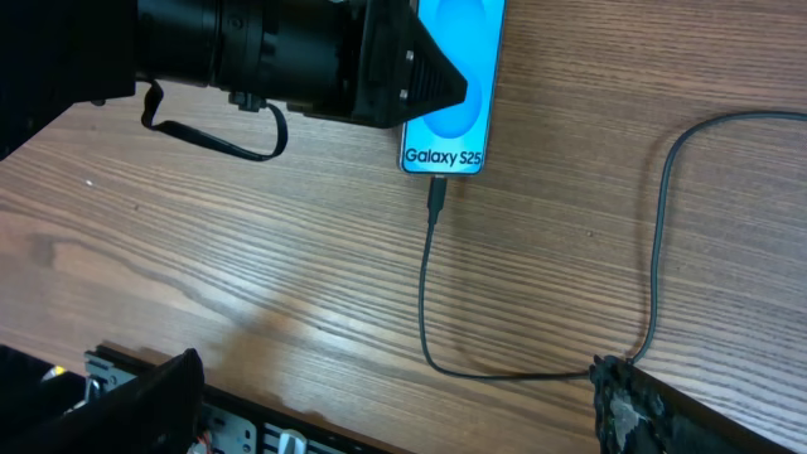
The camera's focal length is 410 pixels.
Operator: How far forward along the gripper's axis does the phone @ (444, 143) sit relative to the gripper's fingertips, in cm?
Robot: Approximately 21.5 cm
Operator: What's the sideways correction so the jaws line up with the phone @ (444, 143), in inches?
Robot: Right: 1.2 in
